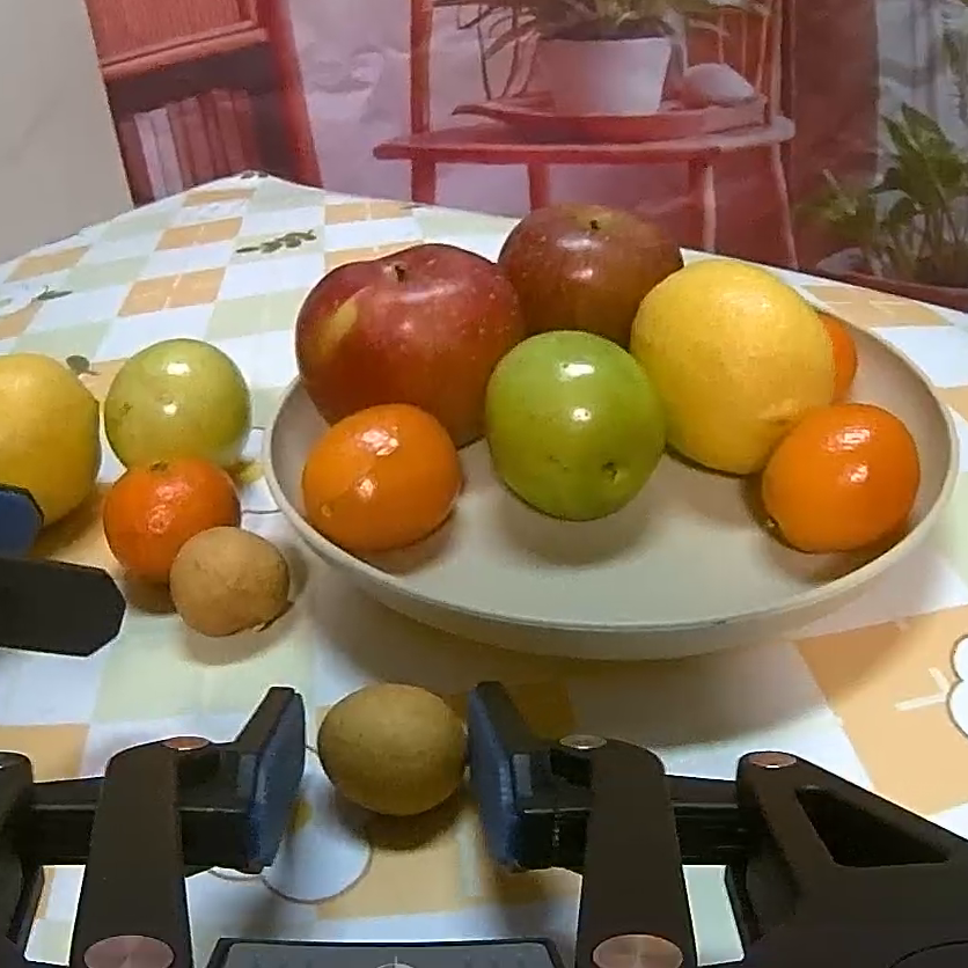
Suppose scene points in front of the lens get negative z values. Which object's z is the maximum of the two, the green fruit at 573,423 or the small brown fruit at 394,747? The small brown fruit.
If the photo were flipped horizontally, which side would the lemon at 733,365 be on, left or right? Left.
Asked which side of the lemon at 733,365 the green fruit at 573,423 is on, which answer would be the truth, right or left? Left.
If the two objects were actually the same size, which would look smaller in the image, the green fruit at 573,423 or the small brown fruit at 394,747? The green fruit.
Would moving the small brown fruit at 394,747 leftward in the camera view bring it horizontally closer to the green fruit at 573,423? No.
